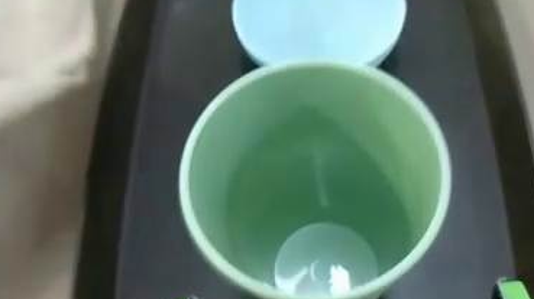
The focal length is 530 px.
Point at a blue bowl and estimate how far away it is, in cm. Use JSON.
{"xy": [319, 6], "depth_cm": 34.1}
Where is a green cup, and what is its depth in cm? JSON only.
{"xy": [313, 188], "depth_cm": 27.4}
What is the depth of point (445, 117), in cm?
35.5
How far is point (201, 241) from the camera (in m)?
0.155
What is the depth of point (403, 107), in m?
0.182
